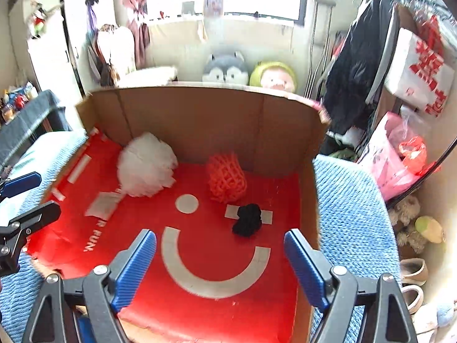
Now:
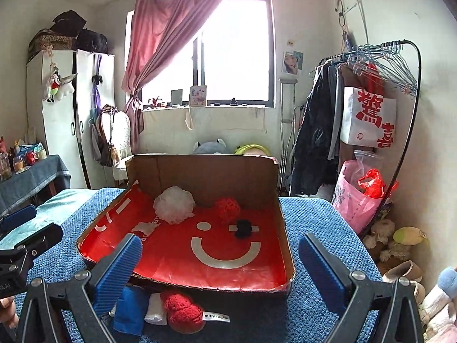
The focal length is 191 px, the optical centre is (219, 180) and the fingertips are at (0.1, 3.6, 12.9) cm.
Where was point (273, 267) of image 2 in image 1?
[283, 302]
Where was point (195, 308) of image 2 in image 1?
out of view
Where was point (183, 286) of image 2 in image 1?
out of view
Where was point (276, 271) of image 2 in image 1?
[285, 314]
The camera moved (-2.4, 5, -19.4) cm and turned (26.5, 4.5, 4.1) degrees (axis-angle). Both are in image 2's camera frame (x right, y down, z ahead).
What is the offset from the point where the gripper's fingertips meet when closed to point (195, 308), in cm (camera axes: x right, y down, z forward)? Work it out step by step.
In image 1: out of view, so can't triangulate
Estimated depth ≈ 20.1 cm
Right of the camera ≈ -3.1 cm
Down from the camera ≈ 16.2 cm
From the fingertips = (right, down, depth) - fingertips = (-3.1, 16.2, 20.1) - (0.1, 3.6, 12.9) = (-3.2, 12.6, 7.2) cm
Between the fingers? no
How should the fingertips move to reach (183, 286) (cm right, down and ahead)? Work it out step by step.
In image 1: out of view, so can't triangulate
Estimated depth ≈ 22.6 cm
Right of the camera ≈ -4.9 cm
Down from the camera ≈ 14.3 cm
From the fingertips = (right, down, depth) - fingertips = (-4.9, 14.3, 22.6) - (0.1, 3.6, 12.9) = (-5.0, 10.7, 9.7) cm
Between the fingers? no
